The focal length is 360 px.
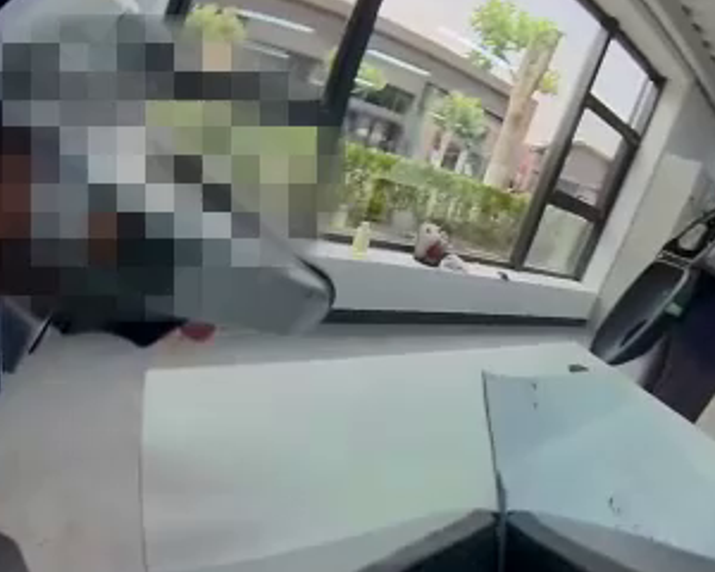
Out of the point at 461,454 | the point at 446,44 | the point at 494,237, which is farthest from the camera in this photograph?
the point at 494,237

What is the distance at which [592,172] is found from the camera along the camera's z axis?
2.774 metres

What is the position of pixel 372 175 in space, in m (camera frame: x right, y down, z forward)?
(0.077, -0.713, 2.370)

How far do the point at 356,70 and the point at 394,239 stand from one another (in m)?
1.113

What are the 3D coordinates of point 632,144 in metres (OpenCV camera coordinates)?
(2.452, -1.484, 2.653)

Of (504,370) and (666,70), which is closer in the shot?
(504,370)

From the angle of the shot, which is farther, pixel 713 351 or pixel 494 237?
pixel 494 237

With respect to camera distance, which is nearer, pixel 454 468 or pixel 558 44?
pixel 454 468

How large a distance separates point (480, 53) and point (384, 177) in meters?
1.057

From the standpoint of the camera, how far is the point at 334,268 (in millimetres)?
2224

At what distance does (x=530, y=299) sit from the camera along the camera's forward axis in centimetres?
273.9

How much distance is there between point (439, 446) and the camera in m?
0.273

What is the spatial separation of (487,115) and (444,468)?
8.697 ft

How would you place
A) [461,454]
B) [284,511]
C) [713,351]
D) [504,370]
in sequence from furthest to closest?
[713,351] > [504,370] > [461,454] > [284,511]

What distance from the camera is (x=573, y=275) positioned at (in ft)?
10.615

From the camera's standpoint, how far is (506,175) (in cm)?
260.6

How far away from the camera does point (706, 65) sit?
198.7cm

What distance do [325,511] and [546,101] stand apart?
9.980 feet

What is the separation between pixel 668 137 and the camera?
2387 millimetres

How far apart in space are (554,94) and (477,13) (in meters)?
0.876

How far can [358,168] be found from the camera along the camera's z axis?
2.322 meters

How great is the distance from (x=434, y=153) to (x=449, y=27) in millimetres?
826

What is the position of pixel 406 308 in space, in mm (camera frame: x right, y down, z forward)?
(323, 152, 2465)
